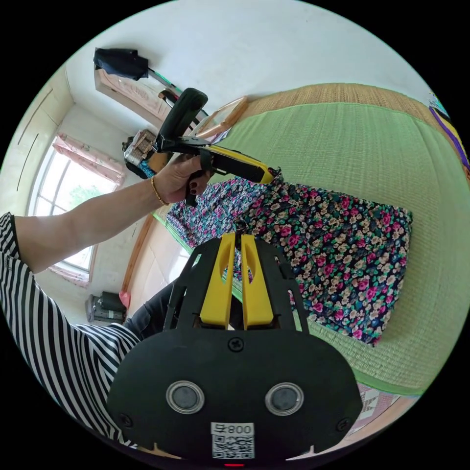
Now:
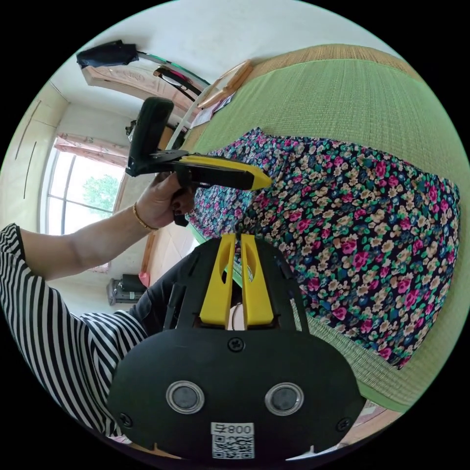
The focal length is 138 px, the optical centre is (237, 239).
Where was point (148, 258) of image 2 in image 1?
[129, 278]
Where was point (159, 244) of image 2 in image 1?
[142, 264]
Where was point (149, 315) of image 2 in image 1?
[147, 327]
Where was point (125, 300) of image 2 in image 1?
[103, 319]
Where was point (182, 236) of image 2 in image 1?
[168, 256]
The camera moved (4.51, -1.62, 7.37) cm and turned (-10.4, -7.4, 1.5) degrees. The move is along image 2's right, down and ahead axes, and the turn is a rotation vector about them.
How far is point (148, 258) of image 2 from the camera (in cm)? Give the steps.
Same point in image 1: (129, 278)
Lens distortion: too large to triangulate
Estimated depth ≈ 353.7 cm
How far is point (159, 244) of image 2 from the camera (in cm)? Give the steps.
Same point in image 1: (142, 264)
Lens distortion: too large to triangulate
Estimated depth ≈ 302.2 cm
